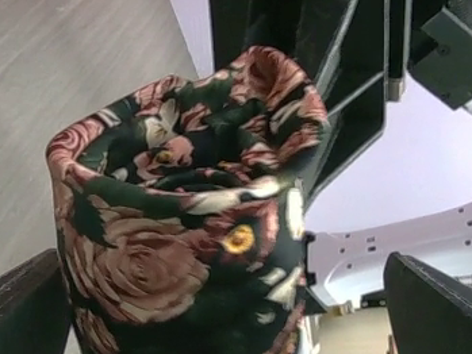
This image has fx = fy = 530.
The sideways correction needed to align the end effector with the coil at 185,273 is 0.008 m to the left.
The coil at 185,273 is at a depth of 0.102 m.
